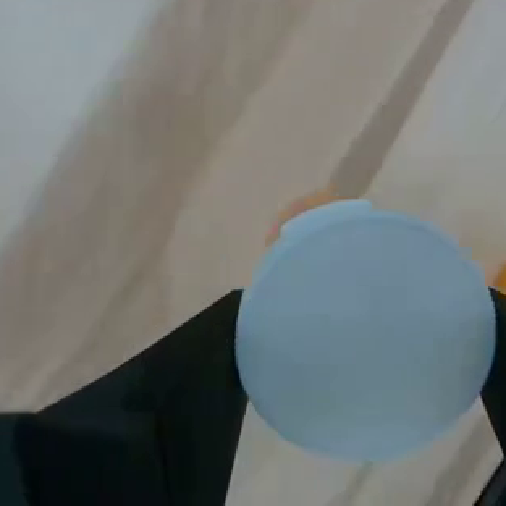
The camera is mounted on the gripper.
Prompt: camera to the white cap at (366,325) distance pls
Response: about 8.7 cm

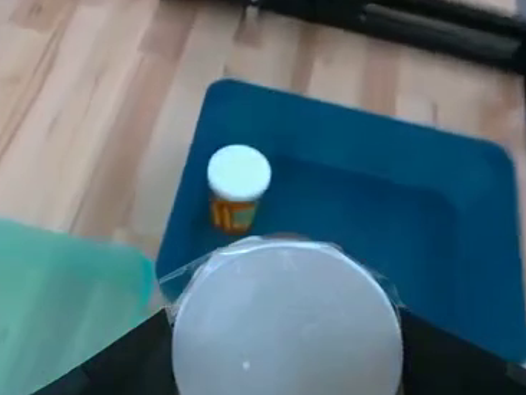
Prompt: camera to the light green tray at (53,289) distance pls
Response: about 35.0 cm

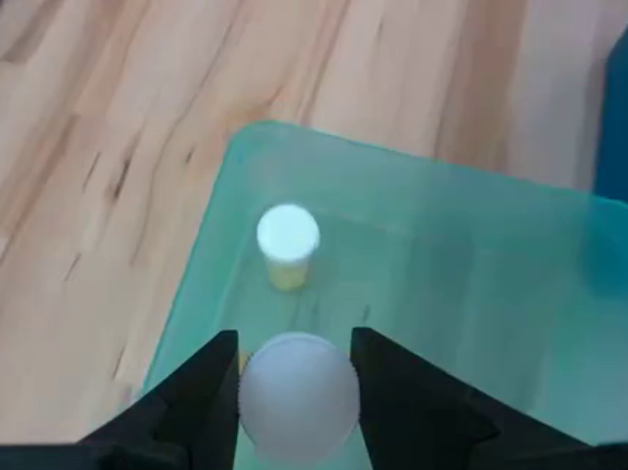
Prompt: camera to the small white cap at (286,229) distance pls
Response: about 20.5 cm

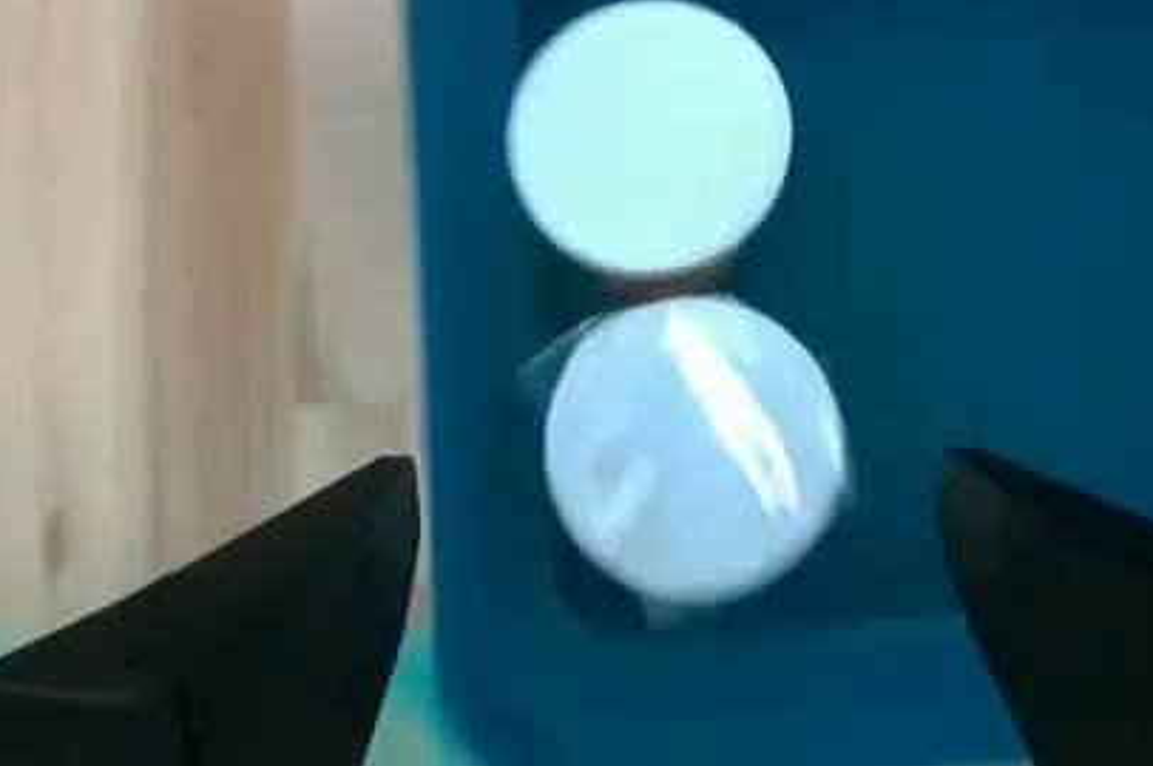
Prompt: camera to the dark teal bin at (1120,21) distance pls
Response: about 21.5 cm

